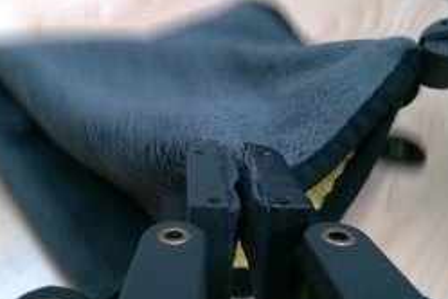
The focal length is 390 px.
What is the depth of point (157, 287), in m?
0.061
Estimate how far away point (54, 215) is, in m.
0.163
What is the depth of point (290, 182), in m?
0.087
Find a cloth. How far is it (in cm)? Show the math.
Position in the image: (96, 107)
Edges: (1, 173), (394, 112)
Size in pixels = sqrt((394 - 1)^2 + (173 - 112)^2) = 398 px
Real size: about 17.3 cm
Distance from the camera = focal length * real size / size in pixels = 390 * 17.3 / 398 = 17.0 cm
